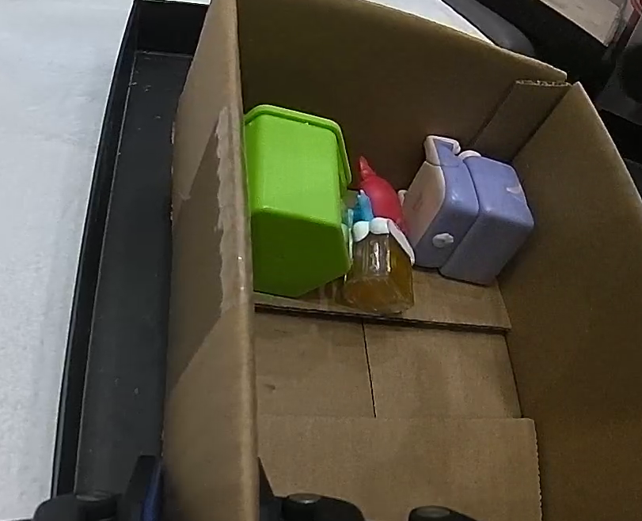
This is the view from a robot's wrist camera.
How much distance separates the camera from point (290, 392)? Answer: 210 mm
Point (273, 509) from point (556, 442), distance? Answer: 159 mm
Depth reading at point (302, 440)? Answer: 195 mm
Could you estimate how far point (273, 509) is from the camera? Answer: 101 mm
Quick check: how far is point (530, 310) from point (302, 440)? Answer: 119 mm
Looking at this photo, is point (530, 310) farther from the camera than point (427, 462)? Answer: Yes
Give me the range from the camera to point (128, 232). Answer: 231 mm
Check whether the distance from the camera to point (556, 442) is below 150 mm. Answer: No
